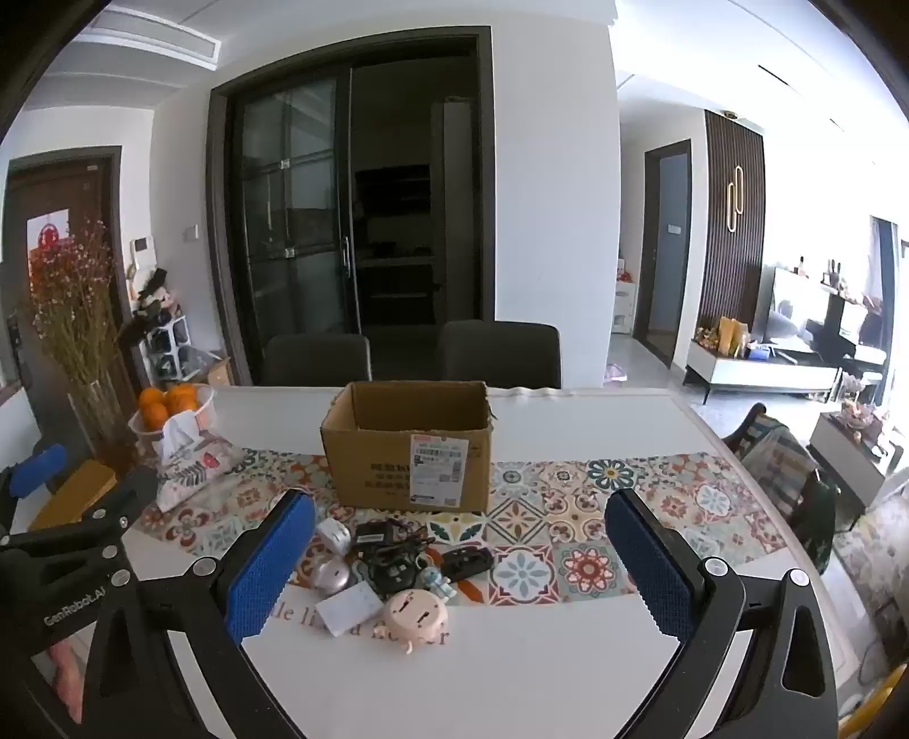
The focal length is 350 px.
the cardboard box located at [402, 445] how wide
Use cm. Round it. 23 centimeters
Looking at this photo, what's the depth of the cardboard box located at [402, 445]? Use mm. 459 millimeters
